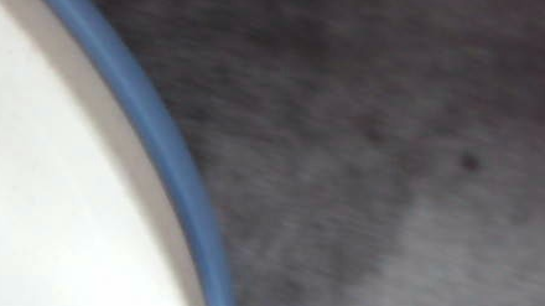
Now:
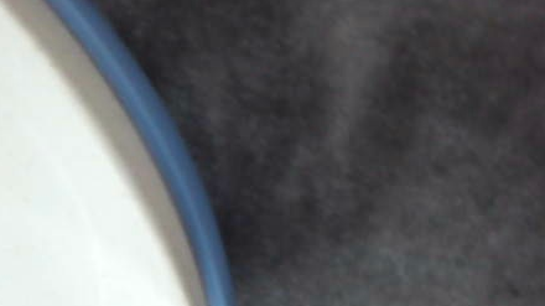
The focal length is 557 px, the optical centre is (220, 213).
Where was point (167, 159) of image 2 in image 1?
moved
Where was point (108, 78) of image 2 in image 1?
moved
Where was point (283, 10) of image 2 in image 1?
hidden
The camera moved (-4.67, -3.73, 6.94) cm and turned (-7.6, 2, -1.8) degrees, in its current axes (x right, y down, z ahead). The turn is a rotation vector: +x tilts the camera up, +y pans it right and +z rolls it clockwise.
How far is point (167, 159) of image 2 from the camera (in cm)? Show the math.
In image 1: it moved, so can't triangulate
Depth by eye ≈ 11.6 cm
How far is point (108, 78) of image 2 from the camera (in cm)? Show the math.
In image 1: it moved, so can't triangulate
Depth by eye ≈ 11.2 cm
